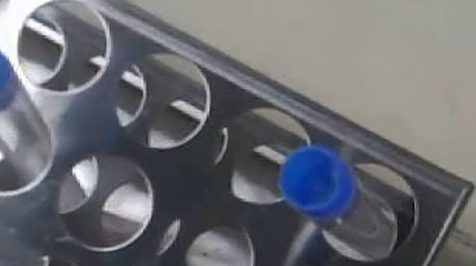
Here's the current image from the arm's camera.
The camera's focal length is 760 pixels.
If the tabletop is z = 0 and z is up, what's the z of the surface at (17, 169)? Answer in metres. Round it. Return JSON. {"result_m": 0.09}
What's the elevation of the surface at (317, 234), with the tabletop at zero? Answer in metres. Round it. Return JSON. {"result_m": 0.09}
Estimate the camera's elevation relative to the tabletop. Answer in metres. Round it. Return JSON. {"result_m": 0.25}
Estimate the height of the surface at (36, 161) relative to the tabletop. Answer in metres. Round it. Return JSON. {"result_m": 0.09}
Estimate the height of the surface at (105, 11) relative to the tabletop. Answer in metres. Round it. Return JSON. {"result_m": 0.09}
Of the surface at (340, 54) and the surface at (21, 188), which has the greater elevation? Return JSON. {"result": "surface at (21, 188)"}
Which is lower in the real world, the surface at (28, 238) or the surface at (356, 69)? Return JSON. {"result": "surface at (356, 69)"}
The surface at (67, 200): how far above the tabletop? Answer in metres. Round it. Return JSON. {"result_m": 0.08}
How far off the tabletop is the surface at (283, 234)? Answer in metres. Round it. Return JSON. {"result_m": 0.09}
